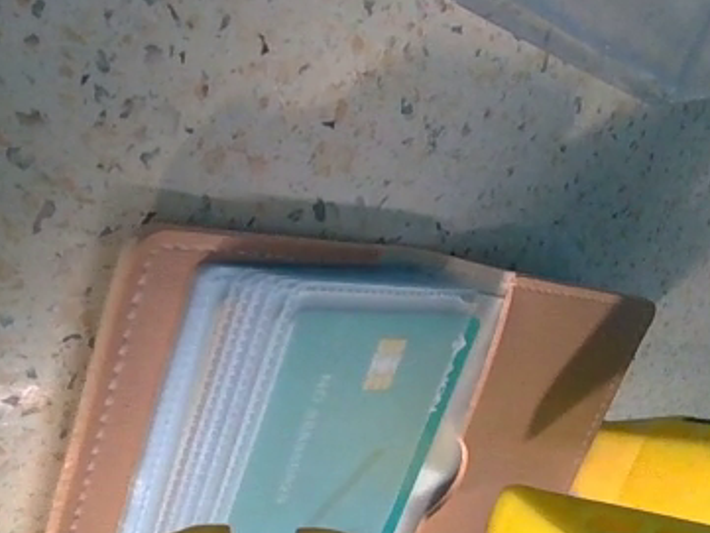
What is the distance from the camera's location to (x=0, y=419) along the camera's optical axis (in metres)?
0.109

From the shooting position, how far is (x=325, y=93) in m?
0.132

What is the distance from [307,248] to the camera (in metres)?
0.142

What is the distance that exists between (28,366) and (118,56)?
47mm

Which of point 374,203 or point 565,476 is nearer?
point 374,203

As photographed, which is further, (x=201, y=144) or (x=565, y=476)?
(x=565, y=476)

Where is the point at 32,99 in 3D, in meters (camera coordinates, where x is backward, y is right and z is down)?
(-0.095, -0.042, -0.022)

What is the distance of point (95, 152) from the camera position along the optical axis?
10.4 centimetres

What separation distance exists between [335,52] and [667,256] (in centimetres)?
18.8

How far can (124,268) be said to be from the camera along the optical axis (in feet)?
0.377

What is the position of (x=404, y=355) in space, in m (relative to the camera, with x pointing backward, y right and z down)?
(-0.153, 0.009, 0.017)

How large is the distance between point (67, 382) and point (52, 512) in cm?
2.5

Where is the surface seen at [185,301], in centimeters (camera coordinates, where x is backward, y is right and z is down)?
(-12.4, -2.8, 0.6)

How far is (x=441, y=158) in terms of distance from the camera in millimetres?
163

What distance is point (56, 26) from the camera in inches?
3.68

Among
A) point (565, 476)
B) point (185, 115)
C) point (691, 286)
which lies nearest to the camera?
point (185, 115)

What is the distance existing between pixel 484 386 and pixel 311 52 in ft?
0.297

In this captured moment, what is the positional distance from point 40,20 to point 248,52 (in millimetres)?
34

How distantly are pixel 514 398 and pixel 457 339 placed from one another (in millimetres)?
36

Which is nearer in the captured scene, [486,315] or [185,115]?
[185,115]

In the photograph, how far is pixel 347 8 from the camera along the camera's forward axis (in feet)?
0.422

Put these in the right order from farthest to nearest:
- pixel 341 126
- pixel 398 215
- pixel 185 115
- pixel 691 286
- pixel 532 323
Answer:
pixel 691 286 → pixel 532 323 → pixel 398 215 → pixel 341 126 → pixel 185 115

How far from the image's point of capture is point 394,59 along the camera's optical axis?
5.57 inches
